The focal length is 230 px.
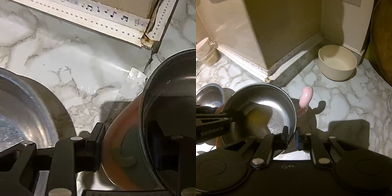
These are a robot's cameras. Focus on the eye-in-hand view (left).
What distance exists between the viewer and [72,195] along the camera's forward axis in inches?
2.55

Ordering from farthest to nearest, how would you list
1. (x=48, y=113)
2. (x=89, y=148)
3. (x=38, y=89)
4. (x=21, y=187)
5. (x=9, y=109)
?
(x=38, y=89)
(x=9, y=109)
(x=48, y=113)
(x=89, y=148)
(x=21, y=187)

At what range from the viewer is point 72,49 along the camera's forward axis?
0.29m

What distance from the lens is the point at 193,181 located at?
0.07 meters

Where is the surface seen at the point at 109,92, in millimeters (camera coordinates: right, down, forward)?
(14, -7, 272)

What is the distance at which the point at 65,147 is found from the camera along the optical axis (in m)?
0.10

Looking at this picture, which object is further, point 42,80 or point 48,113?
point 42,80

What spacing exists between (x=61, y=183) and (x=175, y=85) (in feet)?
0.41

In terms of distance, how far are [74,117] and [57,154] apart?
0.17m

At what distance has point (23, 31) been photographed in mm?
308

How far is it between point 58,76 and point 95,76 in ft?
0.15

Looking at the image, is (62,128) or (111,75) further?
(111,75)

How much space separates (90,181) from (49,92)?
11.5 centimetres

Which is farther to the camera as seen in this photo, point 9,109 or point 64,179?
point 9,109

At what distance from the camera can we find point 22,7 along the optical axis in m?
0.28

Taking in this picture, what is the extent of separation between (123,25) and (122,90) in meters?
0.08

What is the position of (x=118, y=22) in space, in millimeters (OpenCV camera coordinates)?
(22, -83, 240)

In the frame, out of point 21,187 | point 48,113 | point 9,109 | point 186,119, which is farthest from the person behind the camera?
point 9,109

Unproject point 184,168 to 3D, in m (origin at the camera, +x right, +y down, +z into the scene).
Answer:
(0.030, 0.026, 0.075)

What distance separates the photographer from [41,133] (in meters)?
0.22

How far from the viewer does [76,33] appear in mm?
274

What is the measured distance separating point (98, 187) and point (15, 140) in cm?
10.6

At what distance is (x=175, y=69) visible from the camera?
15.8 cm
